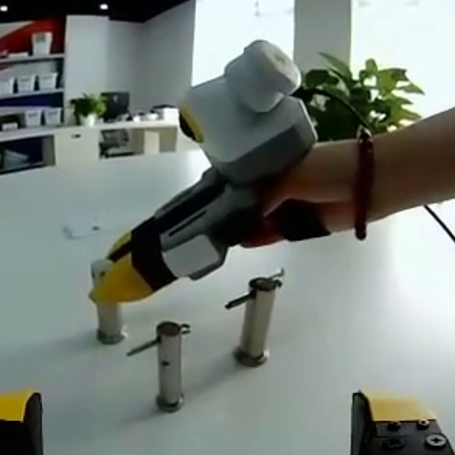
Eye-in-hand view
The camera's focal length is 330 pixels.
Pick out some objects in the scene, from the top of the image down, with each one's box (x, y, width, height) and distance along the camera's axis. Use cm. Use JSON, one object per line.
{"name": "white storage bin", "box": [31, 33, 22, 23], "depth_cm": 404.4}
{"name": "green potted plant", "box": [295, 53, 129, 88], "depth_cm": 65.3}
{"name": "white storage bin", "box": [37, 73, 22, 19], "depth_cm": 435.0}
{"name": "green potted plant", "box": [71, 95, 36, 31], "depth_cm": 304.1}
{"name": "metal cylinder pin", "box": [90, 259, 36, 86], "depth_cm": 24.5}
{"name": "metal cylinder pin", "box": [225, 270, 59, 96], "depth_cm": 22.9}

